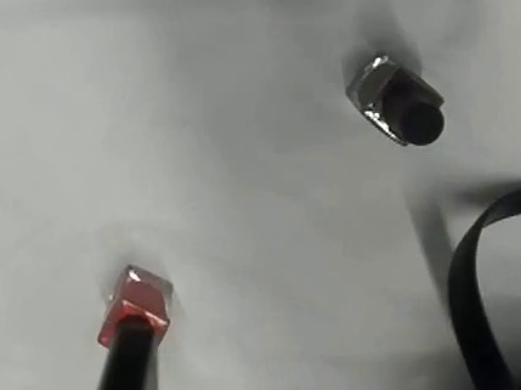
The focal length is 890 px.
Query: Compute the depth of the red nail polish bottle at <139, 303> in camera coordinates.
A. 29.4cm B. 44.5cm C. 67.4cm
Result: B.
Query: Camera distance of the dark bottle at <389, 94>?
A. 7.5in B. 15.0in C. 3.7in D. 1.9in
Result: B.
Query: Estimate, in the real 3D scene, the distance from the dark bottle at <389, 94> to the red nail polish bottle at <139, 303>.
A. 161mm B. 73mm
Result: A.
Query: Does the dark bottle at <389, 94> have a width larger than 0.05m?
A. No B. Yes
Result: A.
